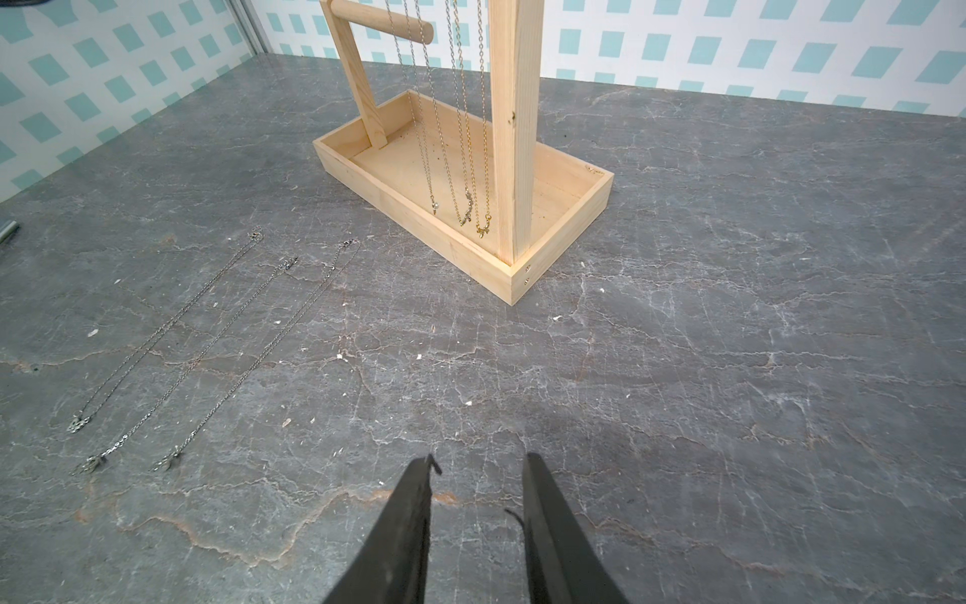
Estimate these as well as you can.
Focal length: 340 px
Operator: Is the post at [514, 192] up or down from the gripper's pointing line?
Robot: up
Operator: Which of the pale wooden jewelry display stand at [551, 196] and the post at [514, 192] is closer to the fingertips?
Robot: post
